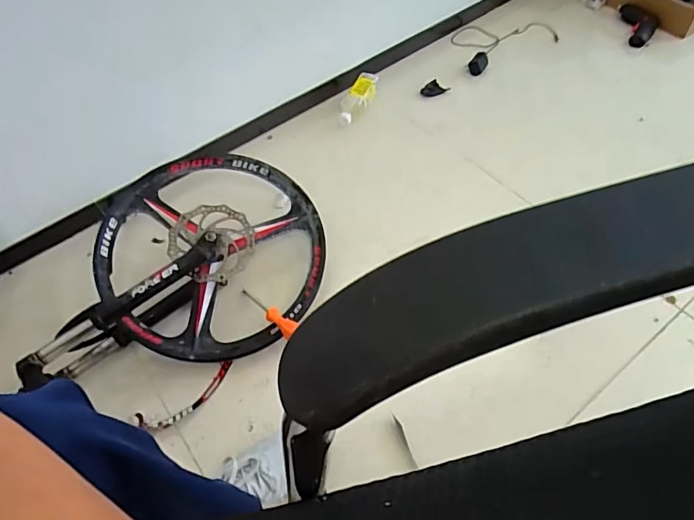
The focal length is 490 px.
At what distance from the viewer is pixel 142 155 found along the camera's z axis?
3.422 ft

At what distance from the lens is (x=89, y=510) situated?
0.772ft

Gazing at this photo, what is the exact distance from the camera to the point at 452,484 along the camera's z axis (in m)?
0.323

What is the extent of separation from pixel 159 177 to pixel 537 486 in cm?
85.3

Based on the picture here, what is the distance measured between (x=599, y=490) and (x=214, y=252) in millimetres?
707

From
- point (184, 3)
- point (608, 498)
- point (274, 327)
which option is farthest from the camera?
point (274, 327)

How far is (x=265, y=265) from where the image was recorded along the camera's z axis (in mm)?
1002

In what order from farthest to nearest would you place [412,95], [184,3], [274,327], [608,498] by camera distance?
[412,95]
[274,327]
[184,3]
[608,498]

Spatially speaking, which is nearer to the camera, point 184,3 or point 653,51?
point 184,3

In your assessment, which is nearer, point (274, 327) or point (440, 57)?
point (274, 327)

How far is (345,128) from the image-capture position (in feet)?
4.056

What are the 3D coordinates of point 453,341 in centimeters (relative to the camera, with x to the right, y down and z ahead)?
(3.6, 2.7, 16.6)

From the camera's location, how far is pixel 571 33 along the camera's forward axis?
140.4 cm

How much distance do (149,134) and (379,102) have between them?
56.0cm

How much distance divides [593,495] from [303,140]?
1075 mm

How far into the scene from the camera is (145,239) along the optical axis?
1051 mm

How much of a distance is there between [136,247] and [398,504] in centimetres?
90.4

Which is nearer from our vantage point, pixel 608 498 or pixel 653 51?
pixel 608 498

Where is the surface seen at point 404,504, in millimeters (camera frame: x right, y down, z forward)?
(37, 155, 317)

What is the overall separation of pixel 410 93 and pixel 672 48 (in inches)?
30.01

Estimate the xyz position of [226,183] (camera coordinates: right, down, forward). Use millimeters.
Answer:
(-275, -176, 1130)

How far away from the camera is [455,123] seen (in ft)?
4.272

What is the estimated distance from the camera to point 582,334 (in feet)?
2.704
